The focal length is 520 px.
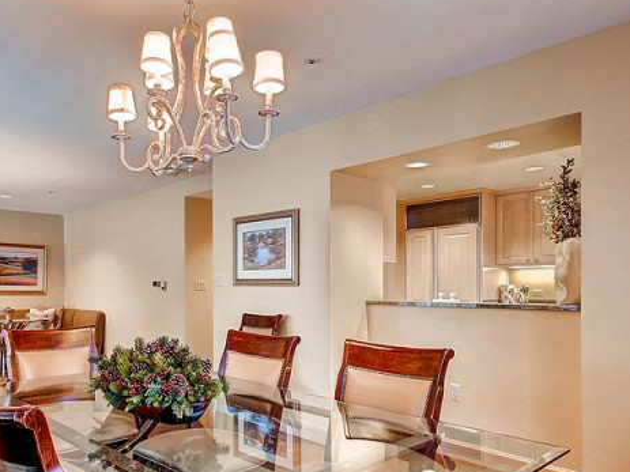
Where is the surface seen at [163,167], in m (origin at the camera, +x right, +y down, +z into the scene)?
(-0.76, -0.34, 2.55)

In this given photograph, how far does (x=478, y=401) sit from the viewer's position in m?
3.34

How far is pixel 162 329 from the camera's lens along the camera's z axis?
19.9 ft

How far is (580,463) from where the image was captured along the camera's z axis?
9.86ft

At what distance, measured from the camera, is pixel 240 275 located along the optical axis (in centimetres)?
446

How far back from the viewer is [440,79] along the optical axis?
320 cm

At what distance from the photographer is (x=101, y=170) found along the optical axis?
5.24 m

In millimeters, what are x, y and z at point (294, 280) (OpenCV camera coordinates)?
(-172, 356, 4019)

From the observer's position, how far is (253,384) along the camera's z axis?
2600 millimetres

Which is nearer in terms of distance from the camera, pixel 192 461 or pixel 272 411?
pixel 192 461

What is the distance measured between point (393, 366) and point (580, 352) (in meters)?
1.37

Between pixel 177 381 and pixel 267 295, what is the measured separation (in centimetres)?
256

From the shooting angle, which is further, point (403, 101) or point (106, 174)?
point (106, 174)

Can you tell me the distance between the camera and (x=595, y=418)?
2594 millimetres

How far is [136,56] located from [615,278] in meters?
2.62

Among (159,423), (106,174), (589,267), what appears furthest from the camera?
(106,174)

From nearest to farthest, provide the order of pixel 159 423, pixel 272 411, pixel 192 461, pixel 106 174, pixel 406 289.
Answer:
pixel 192 461, pixel 159 423, pixel 272 411, pixel 106 174, pixel 406 289

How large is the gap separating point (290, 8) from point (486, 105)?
51.4 inches

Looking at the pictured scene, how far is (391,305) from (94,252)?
5.25 meters

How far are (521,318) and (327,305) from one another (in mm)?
1277

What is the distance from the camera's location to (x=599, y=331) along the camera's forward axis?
8.58 ft

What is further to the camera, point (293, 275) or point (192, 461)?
point (293, 275)

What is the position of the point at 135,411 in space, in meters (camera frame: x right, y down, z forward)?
(-0.64, 0.62, 1.74)
